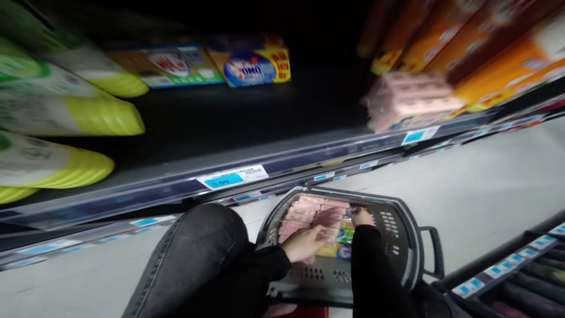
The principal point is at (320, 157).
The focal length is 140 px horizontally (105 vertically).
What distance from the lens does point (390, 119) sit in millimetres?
201

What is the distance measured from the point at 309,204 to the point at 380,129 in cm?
51.3

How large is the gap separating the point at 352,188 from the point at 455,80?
90.2 cm

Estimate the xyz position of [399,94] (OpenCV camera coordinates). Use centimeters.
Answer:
(10.6, -11.2, 19.1)

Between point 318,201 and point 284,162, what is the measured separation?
472mm

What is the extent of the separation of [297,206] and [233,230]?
30.6cm

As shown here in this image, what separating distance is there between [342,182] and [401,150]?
489mm

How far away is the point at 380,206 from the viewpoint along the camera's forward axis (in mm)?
600

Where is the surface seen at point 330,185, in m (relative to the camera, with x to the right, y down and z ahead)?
(0.068, 0.241, 0.946)

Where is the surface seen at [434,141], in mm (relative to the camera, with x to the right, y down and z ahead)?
(400, -75, 498)

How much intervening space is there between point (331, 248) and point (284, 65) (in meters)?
0.799

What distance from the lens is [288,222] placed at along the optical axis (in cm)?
56.4

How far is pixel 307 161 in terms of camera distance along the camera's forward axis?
228 mm

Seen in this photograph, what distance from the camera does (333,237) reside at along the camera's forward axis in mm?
556

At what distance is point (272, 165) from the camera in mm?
208

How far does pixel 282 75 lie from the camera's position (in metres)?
0.254

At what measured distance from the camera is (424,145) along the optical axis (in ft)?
1.716

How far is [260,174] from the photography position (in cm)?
21.3
